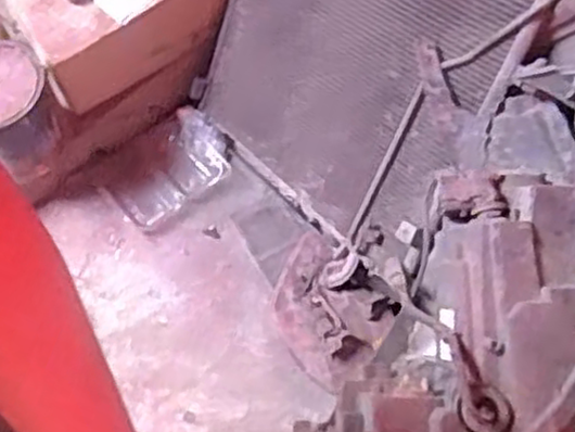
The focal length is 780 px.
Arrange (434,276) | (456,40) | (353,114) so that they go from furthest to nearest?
(353,114) → (456,40) → (434,276)

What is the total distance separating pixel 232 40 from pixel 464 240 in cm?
69.4

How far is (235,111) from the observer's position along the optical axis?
55.21 inches

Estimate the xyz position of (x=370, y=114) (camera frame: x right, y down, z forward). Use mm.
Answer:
(119, -151, 1176)

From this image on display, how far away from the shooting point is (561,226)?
34.20 inches

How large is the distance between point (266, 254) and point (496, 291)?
0.650 metres

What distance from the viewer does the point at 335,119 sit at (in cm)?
122.8

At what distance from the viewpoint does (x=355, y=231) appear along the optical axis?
1.219m

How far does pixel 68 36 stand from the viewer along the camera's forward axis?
4.136 feet

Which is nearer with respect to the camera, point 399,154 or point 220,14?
point 399,154

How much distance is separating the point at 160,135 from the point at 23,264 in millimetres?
1120

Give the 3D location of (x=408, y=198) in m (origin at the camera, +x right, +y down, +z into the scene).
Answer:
(0.167, -0.027, 1.142)

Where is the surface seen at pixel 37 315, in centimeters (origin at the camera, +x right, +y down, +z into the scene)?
(-12.3, 4.9, 37.4)

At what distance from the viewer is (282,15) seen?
1.282 m

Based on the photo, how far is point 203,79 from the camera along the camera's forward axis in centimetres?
146.0

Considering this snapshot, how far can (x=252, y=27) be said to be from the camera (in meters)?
1.347

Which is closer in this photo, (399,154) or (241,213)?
(399,154)

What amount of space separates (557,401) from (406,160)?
17.00 inches

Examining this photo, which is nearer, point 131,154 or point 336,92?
point 336,92

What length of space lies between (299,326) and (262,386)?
124 mm

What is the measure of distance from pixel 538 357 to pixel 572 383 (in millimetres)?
36

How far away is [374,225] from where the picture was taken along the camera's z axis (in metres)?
1.191

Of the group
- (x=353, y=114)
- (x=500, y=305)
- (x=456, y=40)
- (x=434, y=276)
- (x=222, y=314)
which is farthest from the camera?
(x=222, y=314)
